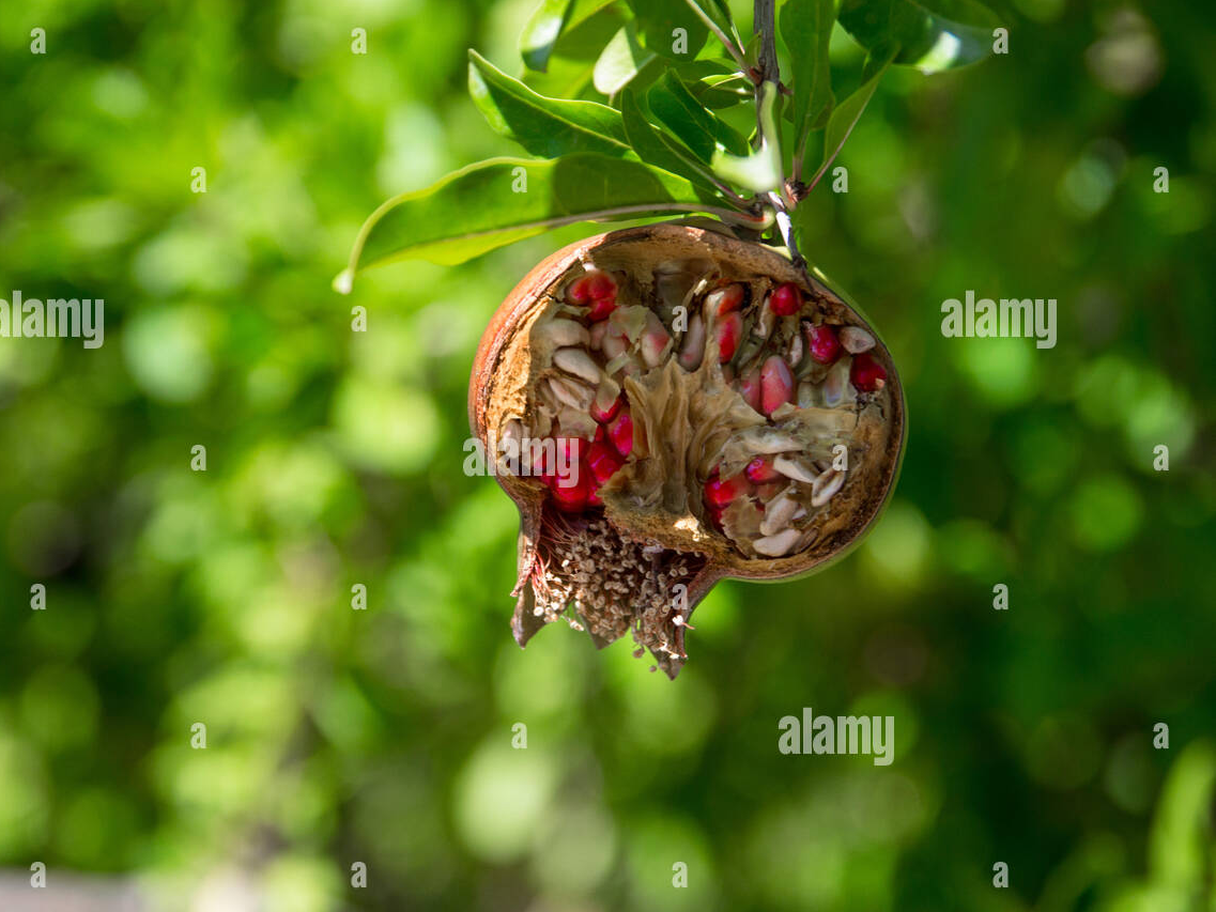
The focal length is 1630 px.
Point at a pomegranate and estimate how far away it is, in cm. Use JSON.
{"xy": [678, 429], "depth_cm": 27.4}
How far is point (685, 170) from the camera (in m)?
0.237
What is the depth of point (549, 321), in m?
0.266
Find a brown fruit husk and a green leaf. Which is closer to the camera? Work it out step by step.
Brown fruit husk: at (668, 452), depth ≈ 27.5 cm
Green leaf: at (508, 210), depth ≈ 23.4 cm
Comparison: 23.4 < 27.5
Closer: green leaf
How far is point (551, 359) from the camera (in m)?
0.268
